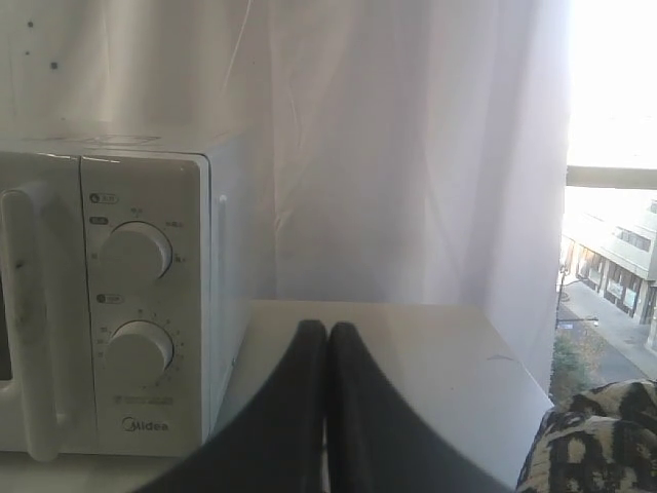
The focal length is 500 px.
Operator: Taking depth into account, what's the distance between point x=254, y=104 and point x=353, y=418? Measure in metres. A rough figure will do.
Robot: 0.61 m
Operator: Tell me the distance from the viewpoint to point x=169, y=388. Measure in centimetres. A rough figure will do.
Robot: 36 cm
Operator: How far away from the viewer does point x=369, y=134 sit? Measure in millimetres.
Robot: 655 mm
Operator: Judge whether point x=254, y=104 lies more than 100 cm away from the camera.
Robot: no
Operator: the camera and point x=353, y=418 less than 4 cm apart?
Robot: no
